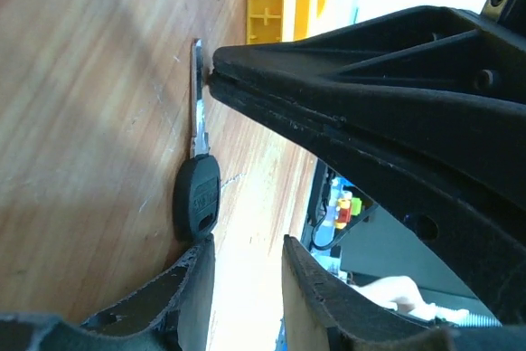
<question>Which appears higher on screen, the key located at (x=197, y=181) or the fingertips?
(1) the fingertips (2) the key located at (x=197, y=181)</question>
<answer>(2)</answer>
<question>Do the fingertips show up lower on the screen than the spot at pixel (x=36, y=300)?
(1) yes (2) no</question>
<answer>(2)</answer>
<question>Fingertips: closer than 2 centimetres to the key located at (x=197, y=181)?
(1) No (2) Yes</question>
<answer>(1)</answer>
